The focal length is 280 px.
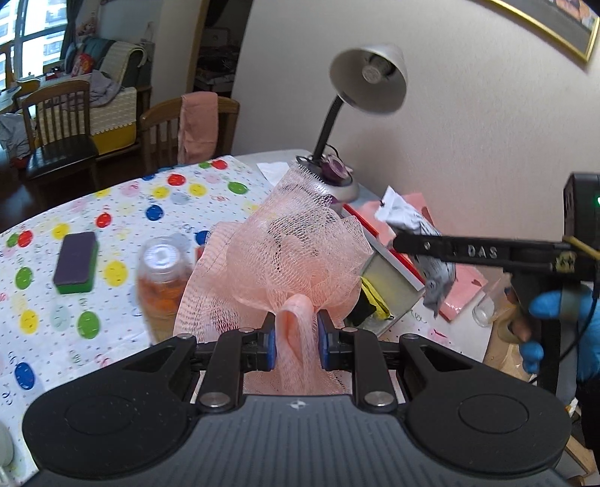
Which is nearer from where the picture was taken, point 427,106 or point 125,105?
point 427,106

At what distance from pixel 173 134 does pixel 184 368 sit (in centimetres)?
112.8

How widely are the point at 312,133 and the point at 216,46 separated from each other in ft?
12.299

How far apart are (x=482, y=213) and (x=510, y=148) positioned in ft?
0.633

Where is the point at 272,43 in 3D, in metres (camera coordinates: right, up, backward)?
(-0.091, 0.756, -0.822)

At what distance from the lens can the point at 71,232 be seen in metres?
0.405

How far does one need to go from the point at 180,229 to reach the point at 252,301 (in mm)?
404

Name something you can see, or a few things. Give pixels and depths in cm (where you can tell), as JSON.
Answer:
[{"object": "packet", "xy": [416, 220], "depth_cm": 22.5}, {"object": "orange bottle", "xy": [160, 276], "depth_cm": 21.4}, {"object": "pink mesh bath pouf", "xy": [285, 255]}]

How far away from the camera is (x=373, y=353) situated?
3.26 inches

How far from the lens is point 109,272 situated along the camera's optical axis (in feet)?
1.253

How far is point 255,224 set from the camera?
145mm

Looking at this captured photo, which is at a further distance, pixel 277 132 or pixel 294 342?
pixel 277 132

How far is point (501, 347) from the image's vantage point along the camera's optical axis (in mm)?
437

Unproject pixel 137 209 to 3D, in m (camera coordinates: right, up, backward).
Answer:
(-0.320, 0.081, -0.494)

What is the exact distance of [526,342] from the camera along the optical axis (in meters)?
0.156

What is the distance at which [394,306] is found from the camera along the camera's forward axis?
45.3 centimetres

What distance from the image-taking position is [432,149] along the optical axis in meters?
0.654

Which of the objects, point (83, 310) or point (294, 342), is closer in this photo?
point (294, 342)
